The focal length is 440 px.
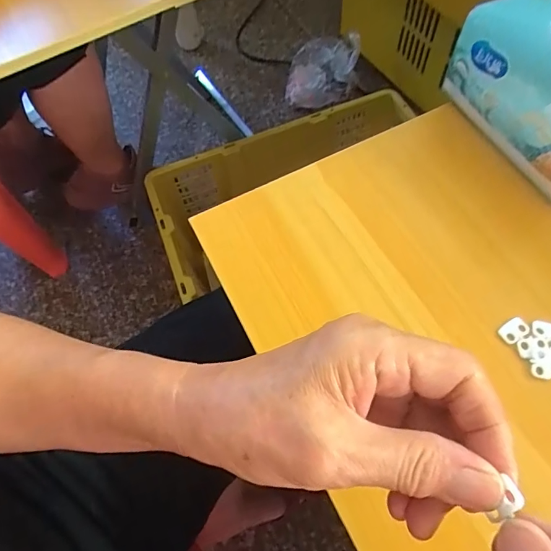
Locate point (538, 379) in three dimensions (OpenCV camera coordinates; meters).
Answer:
(0.161, 0.064, 0.266)

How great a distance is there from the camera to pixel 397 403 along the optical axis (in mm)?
194

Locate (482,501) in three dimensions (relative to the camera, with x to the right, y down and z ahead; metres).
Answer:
(0.073, 0.080, 0.155)

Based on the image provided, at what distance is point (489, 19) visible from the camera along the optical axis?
308 mm

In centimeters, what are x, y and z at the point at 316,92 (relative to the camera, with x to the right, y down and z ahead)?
(9.9, -43.9, 104.8)

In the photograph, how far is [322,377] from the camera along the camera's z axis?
0.546 ft

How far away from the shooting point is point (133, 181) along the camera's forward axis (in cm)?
89.0

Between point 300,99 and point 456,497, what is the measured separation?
40.98 inches

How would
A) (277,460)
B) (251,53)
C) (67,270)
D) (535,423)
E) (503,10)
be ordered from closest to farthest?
(277,460) < (535,423) < (503,10) < (67,270) < (251,53)

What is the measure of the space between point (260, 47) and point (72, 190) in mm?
637

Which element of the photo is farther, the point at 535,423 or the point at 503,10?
the point at 503,10

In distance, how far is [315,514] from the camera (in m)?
0.694

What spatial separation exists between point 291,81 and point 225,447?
1.088 m

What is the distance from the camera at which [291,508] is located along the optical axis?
69.6 cm

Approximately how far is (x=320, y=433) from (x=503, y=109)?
0.289 meters

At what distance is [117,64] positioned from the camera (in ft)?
3.823

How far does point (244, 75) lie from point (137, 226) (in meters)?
0.517

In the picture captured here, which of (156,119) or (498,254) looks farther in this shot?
(156,119)

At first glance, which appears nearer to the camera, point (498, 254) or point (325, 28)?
point (498, 254)

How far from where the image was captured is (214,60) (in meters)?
1.185

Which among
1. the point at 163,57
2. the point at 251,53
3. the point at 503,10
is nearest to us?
the point at 503,10

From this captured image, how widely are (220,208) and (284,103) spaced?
84.2 centimetres

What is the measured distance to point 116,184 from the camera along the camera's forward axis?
2.831ft
